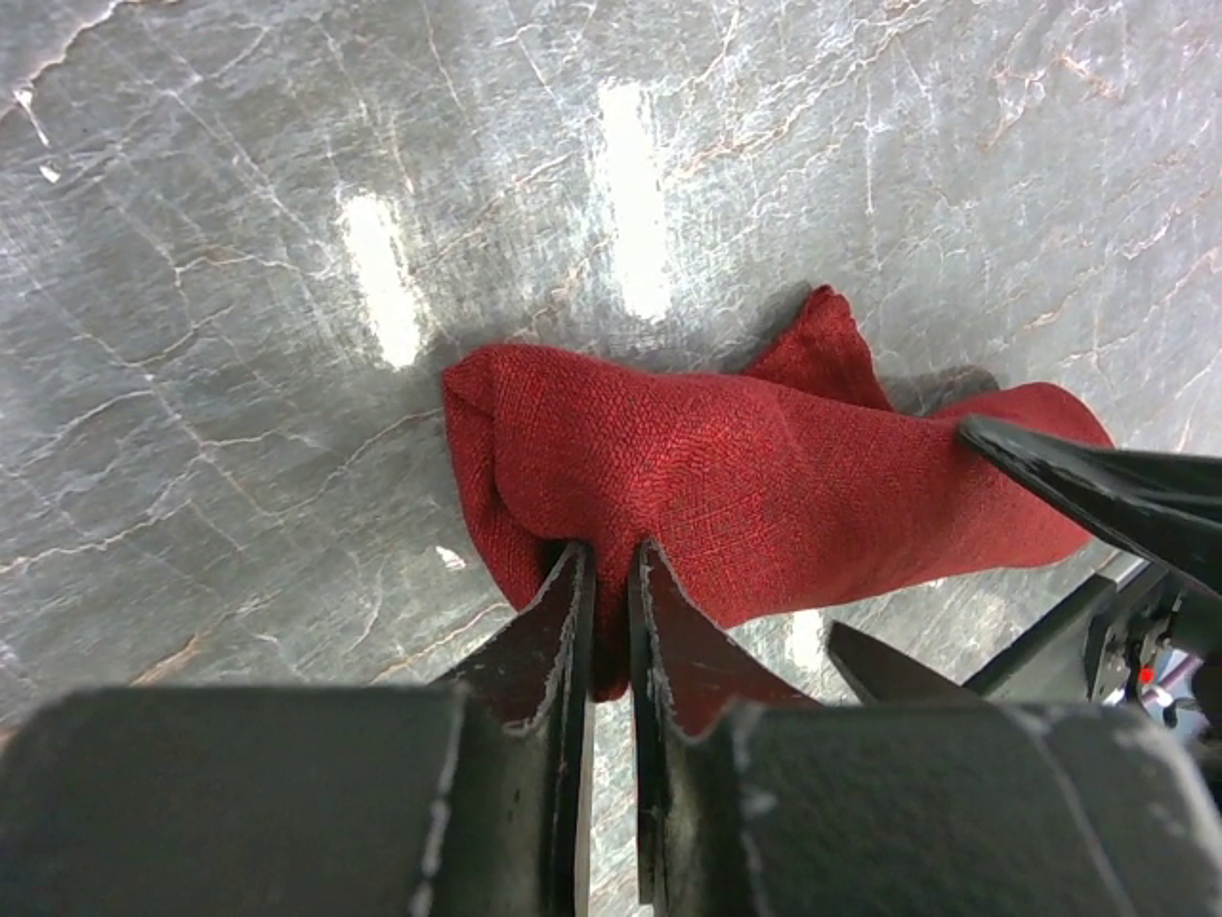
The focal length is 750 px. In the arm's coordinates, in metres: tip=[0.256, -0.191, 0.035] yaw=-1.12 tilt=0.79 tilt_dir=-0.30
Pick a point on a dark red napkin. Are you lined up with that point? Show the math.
Dark red napkin: at (791, 495)
Going straight down, the gripper lands at: (542, 507)
Gap right in the image ~ 0.039 m
Gap up in the image ~ 0.007 m
Image right, in the arm's axes = (cos(yaw), sin(yaw)) = (cos(-1.12), sin(-1.12)) = (0.436, -0.900)
Image up, in the arm's axes = (-sin(yaw), cos(yaw)) = (0.900, 0.436)
Move = gap right * image right + gap up * image up = 0.039 * (0.436, -0.900) + 0.007 * (0.900, 0.436) = (0.023, -0.032) m
Goal = tip + move = (0.256, -0.191) + (0.023, -0.032) = (0.279, -0.223) m
Distance to move = sqrt(0.023**2 + (-0.032)**2) = 0.039 m
Lined up (within 0.02 m)? 0.039 >= 0.02, so no
